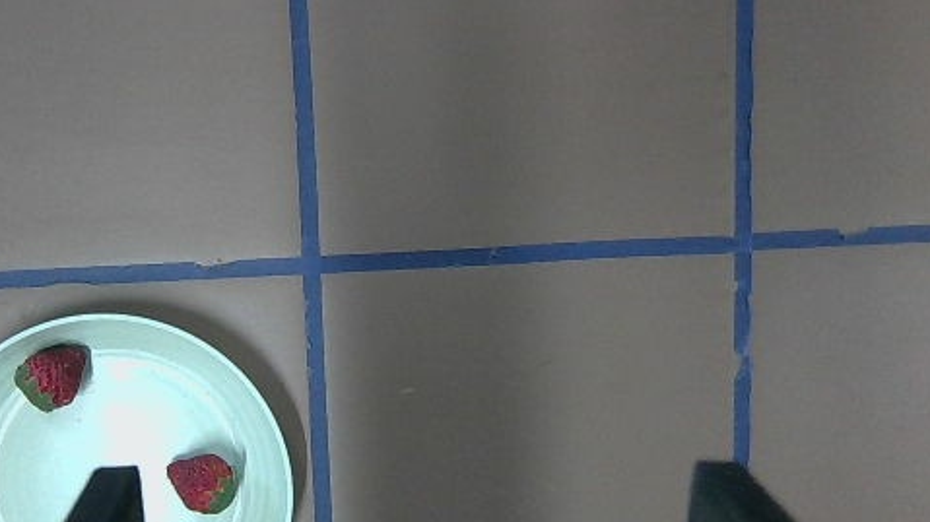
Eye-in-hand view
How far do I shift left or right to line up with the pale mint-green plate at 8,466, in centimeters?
Left 20.7 cm
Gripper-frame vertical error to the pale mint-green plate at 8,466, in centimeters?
Down 13.9 cm
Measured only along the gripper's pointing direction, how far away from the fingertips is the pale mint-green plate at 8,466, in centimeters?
~31.7 cm
